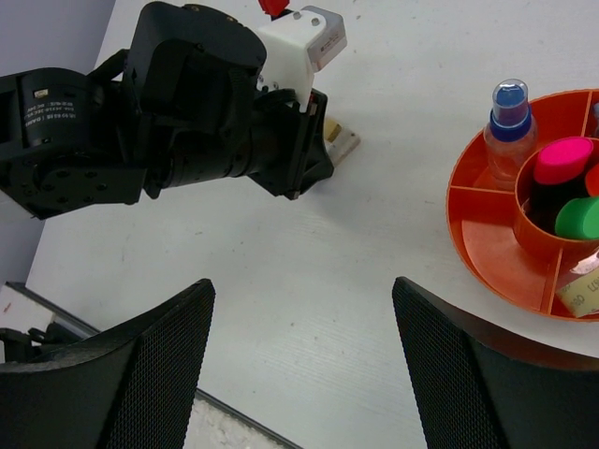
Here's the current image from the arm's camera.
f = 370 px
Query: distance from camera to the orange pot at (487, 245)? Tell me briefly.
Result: Looking through the camera, the orange pot at (487, 245) is about 303 millimetres away.
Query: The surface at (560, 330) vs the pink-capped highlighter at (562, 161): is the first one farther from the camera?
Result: Yes
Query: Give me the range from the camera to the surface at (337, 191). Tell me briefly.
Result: From the lens, the surface at (337, 191) is about 413 millimetres away.
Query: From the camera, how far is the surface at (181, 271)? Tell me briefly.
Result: The depth of the surface at (181, 271) is 504 millimetres.
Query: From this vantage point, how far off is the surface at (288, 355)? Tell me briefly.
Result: The camera sees the surface at (288, 355) at a depth of 403 millimetres.
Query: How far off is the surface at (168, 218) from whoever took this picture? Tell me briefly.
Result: The depth of the surface at (168, 218) is 536 millimetres.
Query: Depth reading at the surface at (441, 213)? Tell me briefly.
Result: The distance between the lens and the surface at (441, 213) is 355 millimetres.
